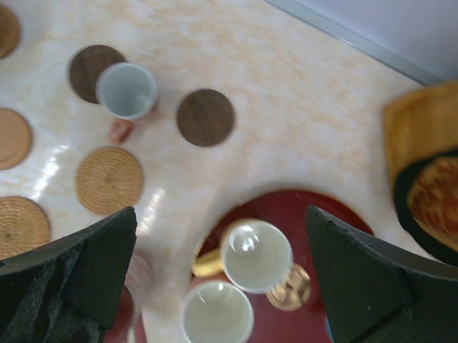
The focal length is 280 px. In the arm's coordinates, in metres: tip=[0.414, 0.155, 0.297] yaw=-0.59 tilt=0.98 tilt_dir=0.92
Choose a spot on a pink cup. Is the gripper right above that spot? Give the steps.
Pink cup: pixel (216, 311)
Going straight down, the gripper lands at: (206, 206)
Offset right in the image ≈ 0.013 m
Offset up in the image ≈ -0.132 m
Image right, in the arm's axes = (cos(yaw), sin(yaw)) = (cos(-0.59), sin(-0.59)) = (0.831, -0.556)
Image up, in the arm's axes = (-sin(yaw), cos(yaw)) = (0.556, 0.831)
Move = offset right × image right + offset up × image up = 0.013 × (0.831, -0.556) + (-0.132) × (0.556, 0.831) = (-0.063, -0.117) m
Goal = tip + move = (0.414, 0.155) + (-0.063, -0.117) = (0.351, 0.038) m
Length of the move = √((-0.063)² + (-0.117)²) = 0.133 m
Lined up (within 0.02 m)? 0.133 ≥ 0.02, so no
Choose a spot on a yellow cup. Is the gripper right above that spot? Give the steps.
Yellow cup: pixel (255, 254)
Going straight down, the gripper lands at: (206, 206)
Offset right in the image ≈ 0.072 m
Offset up in the image ≈ -0.070 m
Image right, in the arm's axes = (cos(yaw), sin(yaw)) = (cos(-0.59), sin(-0.59)) = (0.831, -0.556)
Image up, in the arm's axes = (-sin(yaw), cos(yaw)) = (0.556, 0.831)
Move = offset right × image right + offset up × image up = 0.072 × (0.831, -0.556) + (-0.070) × (0.556, 0.831) = (0.021, -0.098) m
Goal = tip + move = (0.414, 0.155) + (0.021, -0.098) = (0.435, 0.057) m
Length of the move = √(0.021² + (-0.098)²) = 0.100 m
Lined up (within 0.02 m)? 0.100 ≥ 0.02, so no
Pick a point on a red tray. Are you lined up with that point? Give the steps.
Red tray: pixel (286, 207)
Going straight down, the gripper lands at: (206, 206)
Offset right in the image ≈ 0.122 m
Offset up in the image ≈ -0.001 m
Image right, in the arm's axes = (cos(yaw), sin(yaw)) = (cos(-0.59), sin(-0.59)) = (0.831, -0.556)
Image up, in the arm's axes = (-sin(yaw), cos(yaw)) = (0.556, 0.831)
Move = offset right × image right + offset up × image up = 0.122 × (0.831, -0.556) + (-0.001) × (0.556, 0.831) = (0.101, -0.069) m
Goal = tip + move = (0.414, 0.155) + (0.101, -0.069) = (0.515, 0.086) m
Length of the move = √(0.101² + (-0.069)²) = 0.122 m
Lined up (within 0.02 m)? 0.122 ≥ 0.02, so no
